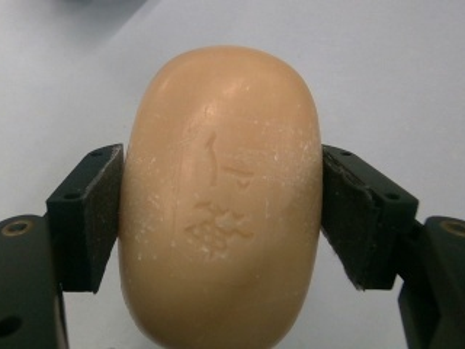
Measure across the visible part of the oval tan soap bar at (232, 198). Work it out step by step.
Actual span ~ 5.7 cm
Edges: (122, 194), (320, 202)
Span in the image = sqrt((320 - 122)**2 + (202 - 194)**2) = 198 px
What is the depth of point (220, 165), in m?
0.08
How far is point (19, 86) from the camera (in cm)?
21.4
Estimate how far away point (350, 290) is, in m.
0.17
